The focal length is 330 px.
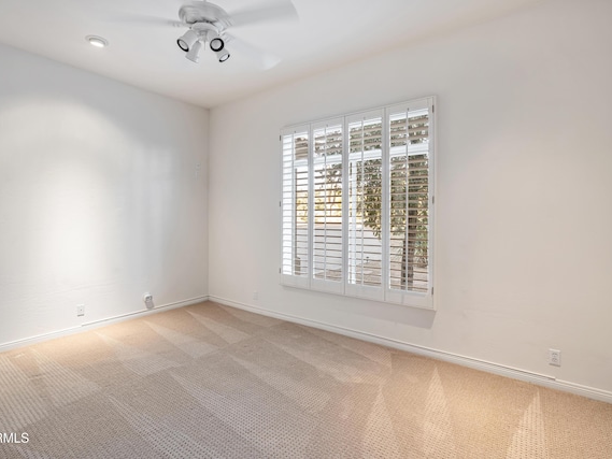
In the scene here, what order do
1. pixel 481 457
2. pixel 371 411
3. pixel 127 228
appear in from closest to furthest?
1. pixel 481 457
2. pixel 371 411
3. pixel 127 228

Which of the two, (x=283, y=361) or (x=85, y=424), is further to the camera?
(x=283, y=361)

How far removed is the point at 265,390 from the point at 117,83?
12.0 feet

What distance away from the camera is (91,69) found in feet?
11.2

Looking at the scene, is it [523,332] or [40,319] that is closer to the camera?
[523,332]

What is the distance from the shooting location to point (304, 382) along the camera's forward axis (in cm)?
248

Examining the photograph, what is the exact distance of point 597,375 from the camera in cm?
233

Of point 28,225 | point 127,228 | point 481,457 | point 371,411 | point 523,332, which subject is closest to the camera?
point 481,457

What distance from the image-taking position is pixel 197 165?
4.58m

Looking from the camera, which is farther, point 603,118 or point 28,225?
point 28,225

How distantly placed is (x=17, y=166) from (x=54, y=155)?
0.32 metres

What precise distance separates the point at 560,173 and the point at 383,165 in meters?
1.30

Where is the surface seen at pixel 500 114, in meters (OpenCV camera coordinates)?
(1.52, -0.90, 2.62)

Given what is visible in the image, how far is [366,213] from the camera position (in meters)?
3.18

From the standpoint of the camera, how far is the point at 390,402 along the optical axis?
2226 mm

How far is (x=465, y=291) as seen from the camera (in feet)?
9.13

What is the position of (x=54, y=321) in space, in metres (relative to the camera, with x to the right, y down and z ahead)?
(-2.56, 0.94, 3.25)

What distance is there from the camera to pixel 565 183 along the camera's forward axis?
2.41m

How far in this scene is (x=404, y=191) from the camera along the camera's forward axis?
2.97 meters

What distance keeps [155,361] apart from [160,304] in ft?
5.04

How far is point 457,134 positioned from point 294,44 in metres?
1.63

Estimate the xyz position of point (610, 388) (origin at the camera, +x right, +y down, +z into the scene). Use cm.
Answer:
(206, 108, 229)

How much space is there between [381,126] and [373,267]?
133 centimetres
